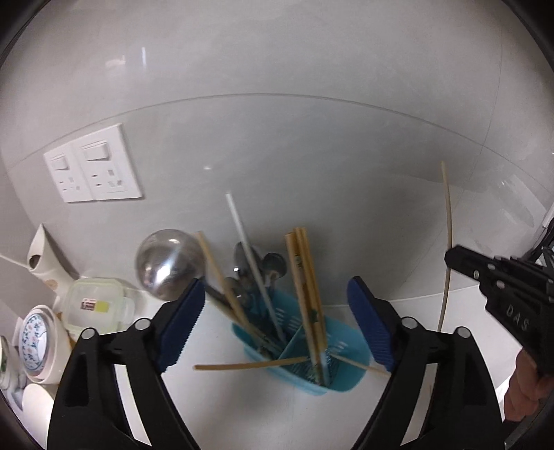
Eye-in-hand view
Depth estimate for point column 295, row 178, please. Around 0.192m.
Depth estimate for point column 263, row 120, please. Around 0.155m.
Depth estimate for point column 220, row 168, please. Around 0.185m.
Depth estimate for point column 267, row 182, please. Around 0.196m.
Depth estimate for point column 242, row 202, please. Around 0.212m.
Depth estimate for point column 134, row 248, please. Around 0.271m.
